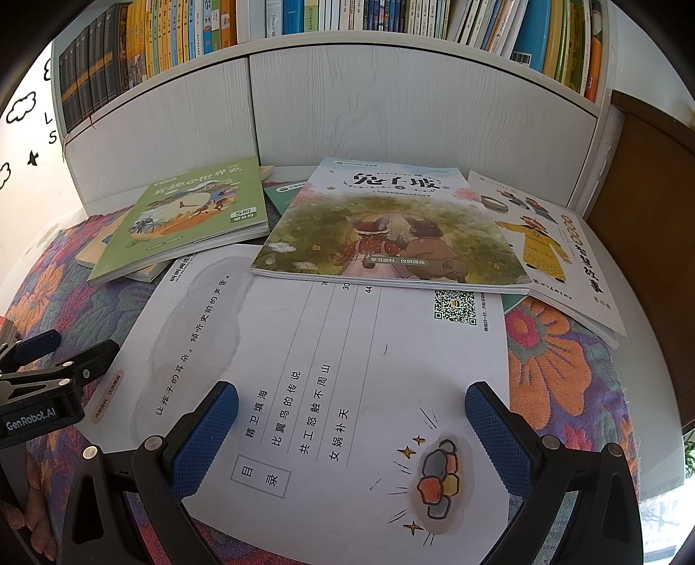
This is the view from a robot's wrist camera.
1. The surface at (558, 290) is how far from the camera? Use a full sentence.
Along the camera's viewing axis, the surface at (558, 290) is 6.0 in out.
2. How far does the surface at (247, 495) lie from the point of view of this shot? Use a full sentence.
Looking through the camera, the surface at (247, 495) is about 3.3 in away.
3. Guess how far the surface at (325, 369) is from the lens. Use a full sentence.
From the lens, the surface at (325, 369) is about 4.7 in away.
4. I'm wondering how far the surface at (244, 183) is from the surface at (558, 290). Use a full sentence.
A straight line from the surface at (558, 290) to the surface at (244, 183) would be 11.7 in long.
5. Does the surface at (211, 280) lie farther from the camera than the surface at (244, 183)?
no
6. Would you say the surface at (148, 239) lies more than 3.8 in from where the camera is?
yes
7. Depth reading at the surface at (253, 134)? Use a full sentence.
The surface at (253, 134) lies at roughly 11.6 in from the camera.
